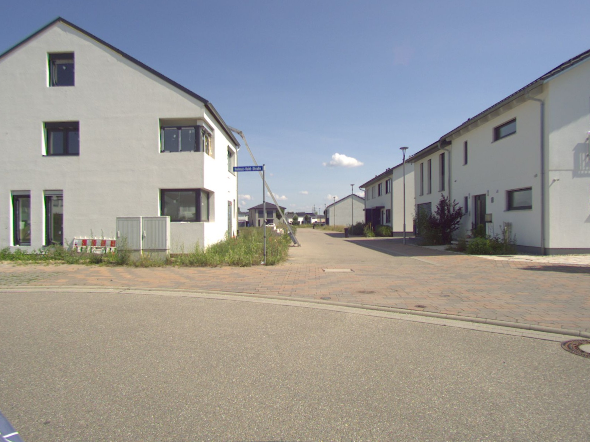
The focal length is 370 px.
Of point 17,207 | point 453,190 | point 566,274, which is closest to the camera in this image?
point 566,274

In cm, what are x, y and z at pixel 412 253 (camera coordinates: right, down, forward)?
(498, 133, 1603)

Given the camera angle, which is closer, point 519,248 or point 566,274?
point 566,274

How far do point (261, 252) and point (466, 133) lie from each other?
13731mm

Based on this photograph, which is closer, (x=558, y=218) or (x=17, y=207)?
(x=558, y=218)

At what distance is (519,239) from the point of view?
15.4 meters

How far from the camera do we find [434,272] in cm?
965

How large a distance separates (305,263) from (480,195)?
12.0 meters

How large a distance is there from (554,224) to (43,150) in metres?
19.9

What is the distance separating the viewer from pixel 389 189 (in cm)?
3687

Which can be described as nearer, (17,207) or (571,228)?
(571,228)

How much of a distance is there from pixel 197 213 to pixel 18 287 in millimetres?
7832

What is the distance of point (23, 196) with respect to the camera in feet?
48.3

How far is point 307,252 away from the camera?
1628cm

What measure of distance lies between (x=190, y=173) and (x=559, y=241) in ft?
45.4

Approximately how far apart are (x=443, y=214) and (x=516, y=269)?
994 cm

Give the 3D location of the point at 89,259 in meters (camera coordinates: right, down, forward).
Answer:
(-6.94, 1.25, 12.01)

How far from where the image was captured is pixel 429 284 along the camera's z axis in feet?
26.1

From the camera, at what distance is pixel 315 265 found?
1092 cm

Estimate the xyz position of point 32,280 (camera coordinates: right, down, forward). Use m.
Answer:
(-6.22, 1.37, 8.34)

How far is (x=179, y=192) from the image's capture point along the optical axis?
14.9 meters

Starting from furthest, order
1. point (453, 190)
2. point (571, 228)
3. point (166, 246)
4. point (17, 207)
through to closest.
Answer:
1. point (453, 190)
2. point (17, 207)
3. point (571, 228)
4. point (166, 246)

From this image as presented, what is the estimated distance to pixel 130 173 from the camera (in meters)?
14.6
